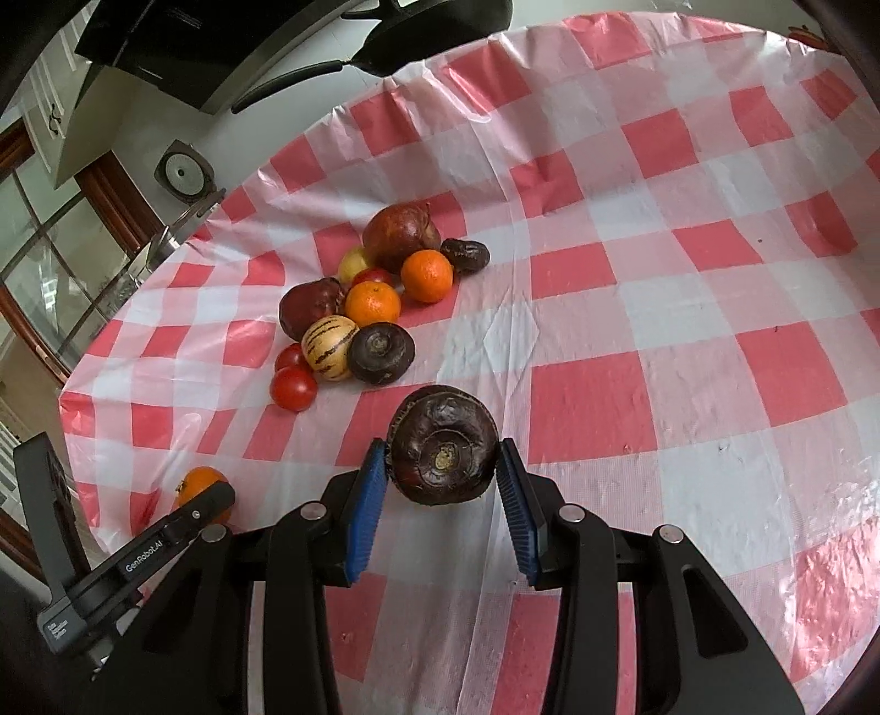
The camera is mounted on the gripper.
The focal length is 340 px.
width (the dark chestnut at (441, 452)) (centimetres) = 4
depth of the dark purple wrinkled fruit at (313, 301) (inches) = 10
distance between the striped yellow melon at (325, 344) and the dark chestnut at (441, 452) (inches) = 5
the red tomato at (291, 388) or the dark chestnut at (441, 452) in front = dark chestnut
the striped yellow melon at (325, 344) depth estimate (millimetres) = 212
